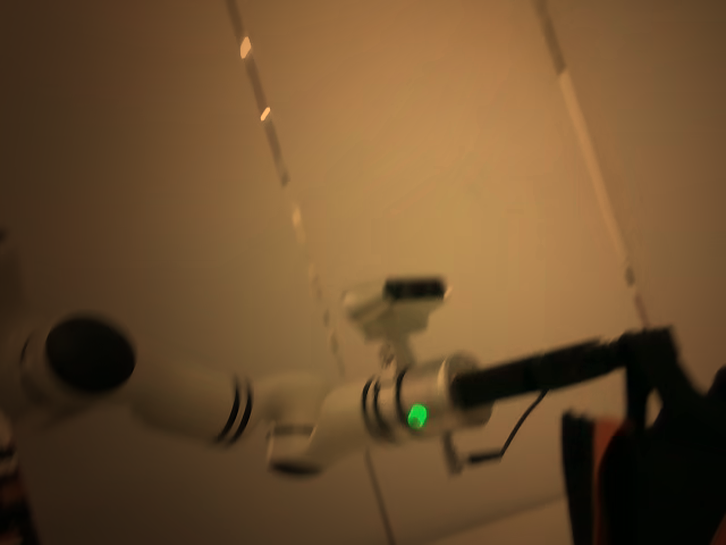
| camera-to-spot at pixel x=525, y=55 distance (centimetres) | 96.9 |
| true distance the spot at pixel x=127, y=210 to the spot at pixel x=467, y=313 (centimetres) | 45.8 |
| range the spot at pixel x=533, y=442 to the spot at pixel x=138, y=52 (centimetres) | 72.3 |
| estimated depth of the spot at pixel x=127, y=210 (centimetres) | 86.8 |
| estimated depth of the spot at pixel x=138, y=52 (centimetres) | 89.5 |
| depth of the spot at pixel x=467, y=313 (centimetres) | 91.8 |
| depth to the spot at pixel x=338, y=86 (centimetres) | 92.6 |
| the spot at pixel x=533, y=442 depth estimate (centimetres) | 91.3 |
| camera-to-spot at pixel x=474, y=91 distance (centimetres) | 95.3 |
